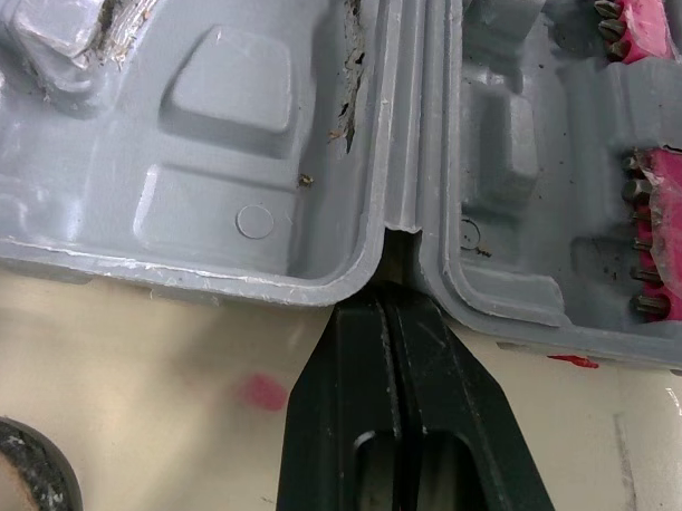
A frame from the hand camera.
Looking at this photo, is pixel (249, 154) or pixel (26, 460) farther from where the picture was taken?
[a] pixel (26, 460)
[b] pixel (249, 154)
b
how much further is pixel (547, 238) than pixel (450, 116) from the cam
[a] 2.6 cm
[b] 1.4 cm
a
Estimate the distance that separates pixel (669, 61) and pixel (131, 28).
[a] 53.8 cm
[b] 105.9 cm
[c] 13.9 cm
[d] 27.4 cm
c
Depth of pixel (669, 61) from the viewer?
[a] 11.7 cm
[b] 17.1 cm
a
